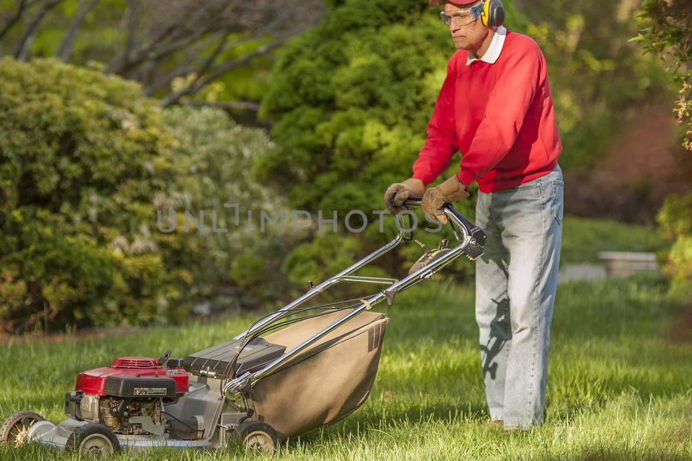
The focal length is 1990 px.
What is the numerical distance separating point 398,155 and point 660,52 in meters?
9.97

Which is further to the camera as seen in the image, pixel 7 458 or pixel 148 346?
pixel 148 346

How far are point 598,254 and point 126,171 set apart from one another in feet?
46.0

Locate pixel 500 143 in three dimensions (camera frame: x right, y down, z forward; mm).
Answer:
(611, -343, 7879)

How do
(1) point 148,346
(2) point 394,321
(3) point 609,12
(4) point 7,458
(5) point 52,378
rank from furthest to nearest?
(3) point 609,12, (2) point 394,321, (1) point 148,346, (5) point 52,378, (4) point 7,458

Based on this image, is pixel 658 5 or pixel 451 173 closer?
pixel 658 5

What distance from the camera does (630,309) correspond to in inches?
655

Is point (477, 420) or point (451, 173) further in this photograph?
point (451, 173)

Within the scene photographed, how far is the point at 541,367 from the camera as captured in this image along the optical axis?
8.53 meters

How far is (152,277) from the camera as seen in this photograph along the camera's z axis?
1627 centimetres

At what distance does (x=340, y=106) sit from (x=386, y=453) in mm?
9535

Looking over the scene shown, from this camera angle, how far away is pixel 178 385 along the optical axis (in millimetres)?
7693

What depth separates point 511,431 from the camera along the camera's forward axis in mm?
8455

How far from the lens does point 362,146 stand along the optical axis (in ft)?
54.5

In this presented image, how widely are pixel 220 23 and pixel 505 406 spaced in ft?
60.0

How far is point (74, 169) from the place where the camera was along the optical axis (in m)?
15.7

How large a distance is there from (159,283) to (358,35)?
113 inches

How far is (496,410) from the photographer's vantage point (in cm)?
897

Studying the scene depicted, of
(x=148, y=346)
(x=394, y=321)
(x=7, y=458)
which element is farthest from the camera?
(x=394, y=321)

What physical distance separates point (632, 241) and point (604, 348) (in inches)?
734

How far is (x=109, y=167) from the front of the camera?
52.0 ft

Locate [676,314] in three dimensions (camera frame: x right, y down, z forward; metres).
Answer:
(0.45, 0.12, 2.76)

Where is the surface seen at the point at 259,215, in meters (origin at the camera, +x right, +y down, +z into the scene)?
(-0.92, -0.16, 21.19)
